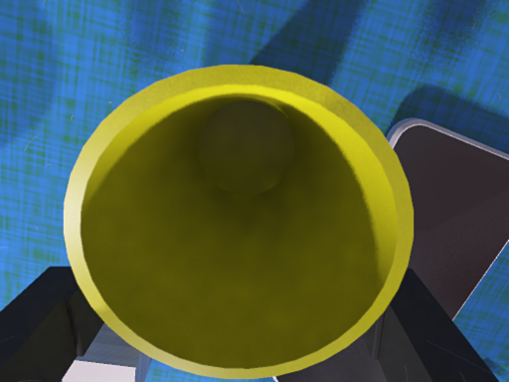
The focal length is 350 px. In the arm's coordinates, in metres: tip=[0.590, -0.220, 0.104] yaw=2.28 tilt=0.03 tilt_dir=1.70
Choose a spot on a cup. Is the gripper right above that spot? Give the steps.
Cup: at (238, 222)
Going straight down, the gripper lands at: (235, 232)
Gap right in the picture ≈ 0.002 m
Gap up in the picture ≈ 0.016 m
Picture right, in the arm's axes = (cos(yaw), sin(yaw)) = (cos(2.28), sin(2.28)) = (-0.651, 0.759)
Picture up, in the arm's axes = (-sin(yaw), cos(yaw)) = (-0.759, -0.651)
Move = gap right × picture right + gap up × picture up = 0.002 × (-0.651, 0.759) + 0.016 × (-0.759, -0.651) = (-0.013, -0.009) m
Target = tip + move = (0.590, -0.220) + (-0.013, -0.009) = (0.577, -0.229) m
Distance to move = √((-0.013)² + (-0.009)²) = 0.016 m
Lined up (within 0.02 m)? 0.016 < 0.02, so yes
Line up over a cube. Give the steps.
Cube: at (109, 361)
Going straight down, the gripper lands at: (235, 232)
Gap right in the picture ≈ -0.053 m
Gap up in the picture ≈ -0.047 m
Picture right, in the arm's axes = (cos(yaw), sin(yaw)) = (cos(2.28), sin(2.28)) = (-0.651, 0.759)
Picture up, in the arm's axes = (-sin(yaw), cos(yaw)) = (-0.759, -0.651)
Move = gap right × picture right + gap up × picture up = -0.053 × (-0.651, 0.759) + (-0.047) × (-0.759, -0.651) = (0.070, -0.010) m
Target = tip + move = (0.590, -0.220) + (0.070, -0.010) = (0.660, -0.230) m
Distance to move = √(0.070² + (-0.010)²) = 0.071 m
Lined up to begin with (within 0.02 m)? 0.071 ≥ 0.02, so no
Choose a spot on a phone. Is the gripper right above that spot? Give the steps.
Phone: at (444, 229)
Going straight down, the gripper lands at: (235, 232)
Gap right in the picture ≈ 0.092 m
Gap up in the picture ≈ 0.004 m
Picture right, in the arm's axes = (cos(yaw), sin(yaw)) = (cos(2.28), sin(2.28)) = (-0.651, 0.759)
Picture up, in the arm's axes = (-sin(yaw), cos(yaw)) = (-0.759, -0.651)
Move = gap right × picture right + gap up × picture up = 0.092 × (-0.651, 0.759) + 0.004 × (-0.759, -0.651) = (-0.063, 0.067) m
Target = tip + move = (0.590, -0.220) + (-0.063, 0.067) = (0.527, -0.153) m
Distance to move = √((-0.063)² + 0.067²) = 0.092 m
Lined up (within 0.02 m)? 0.092 ≥ 0.02, so no
